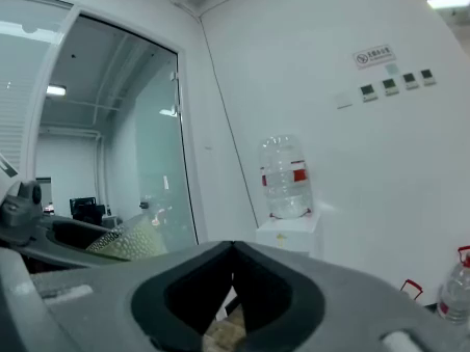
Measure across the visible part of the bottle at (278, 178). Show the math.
True size ≈ 23.7 cm
Opposite edges: (262, 182), (305, 173)
Size in the image = sqrt((305 - 262)^2 + (182 - 173)^2) = 44 px
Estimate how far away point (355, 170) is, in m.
0.765
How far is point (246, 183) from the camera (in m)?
1.171
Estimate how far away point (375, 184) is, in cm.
69.4
